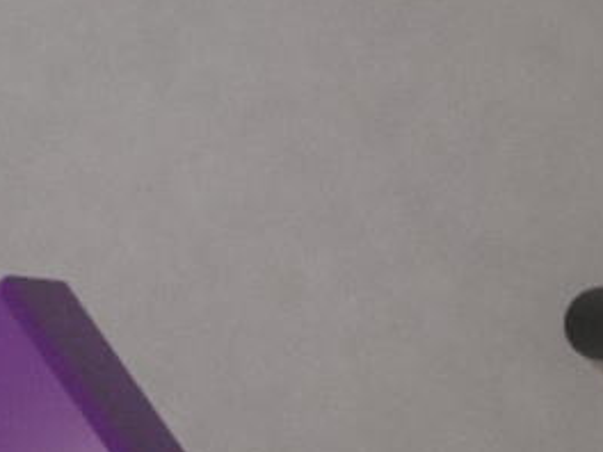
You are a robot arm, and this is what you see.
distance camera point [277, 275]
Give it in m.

In camera coordinates, point [277, 275] has a depth of 0.880 m.

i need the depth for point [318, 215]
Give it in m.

Point [318, 215] has a depth from the camera of 0.890 m.

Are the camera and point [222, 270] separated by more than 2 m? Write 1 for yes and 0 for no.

0

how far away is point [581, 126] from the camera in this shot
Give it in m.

Point [581, 126] appears at a camera distance of 0.908 m.

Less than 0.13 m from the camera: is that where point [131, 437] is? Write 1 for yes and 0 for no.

1

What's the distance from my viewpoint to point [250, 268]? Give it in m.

The camera depth at point [250, 268] is 0.881 m.

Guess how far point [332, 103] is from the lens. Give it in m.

In camera coordinates, point [332, 103] has a depth of 0.906 m.

